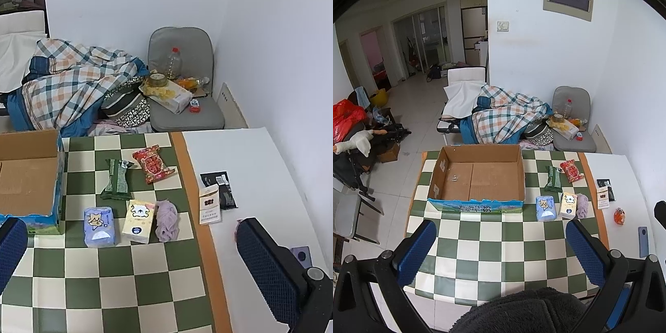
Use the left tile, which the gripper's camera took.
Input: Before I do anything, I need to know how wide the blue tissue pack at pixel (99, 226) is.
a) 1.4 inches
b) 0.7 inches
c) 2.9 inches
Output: c) 2.9 inches
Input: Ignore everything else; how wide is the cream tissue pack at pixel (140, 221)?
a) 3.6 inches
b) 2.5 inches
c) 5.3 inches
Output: b) 2.5 inches
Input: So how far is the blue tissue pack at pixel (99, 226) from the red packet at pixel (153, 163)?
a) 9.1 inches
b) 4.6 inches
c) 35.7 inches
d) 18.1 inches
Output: a) 9.1 inches
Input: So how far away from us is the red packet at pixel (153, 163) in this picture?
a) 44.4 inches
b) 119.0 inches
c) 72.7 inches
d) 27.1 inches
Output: d) 27.1 inches
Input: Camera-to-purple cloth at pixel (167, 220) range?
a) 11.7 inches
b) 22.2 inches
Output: b) 22.2 inches
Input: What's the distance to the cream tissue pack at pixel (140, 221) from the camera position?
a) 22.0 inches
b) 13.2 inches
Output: a) 22.0 inches
